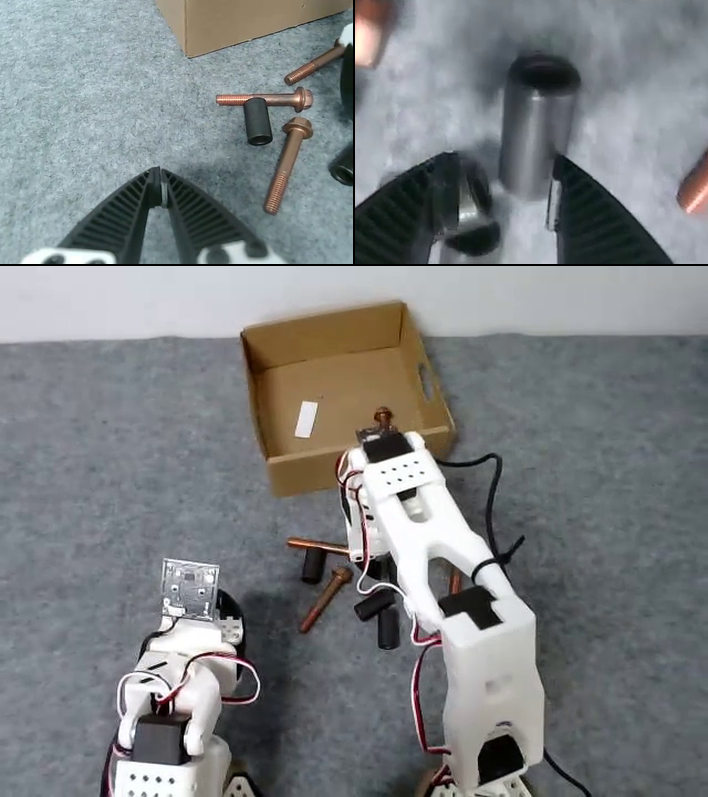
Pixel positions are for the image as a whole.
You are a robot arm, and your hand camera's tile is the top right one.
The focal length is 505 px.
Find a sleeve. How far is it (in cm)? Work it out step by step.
Position in the image: (539, 113)
Edges: (502, 121), (571, 133)
Span in pixels = √((571 − 502)² + (133 − 121)²) = 70 px
Real span ≈ 1.8 cm
Depth = focal length × real span / span in pixels = 505 × 1.8 / 70 = 13.0 cm
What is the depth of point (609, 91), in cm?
13.0
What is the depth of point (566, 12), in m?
0.118
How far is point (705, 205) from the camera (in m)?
0.153
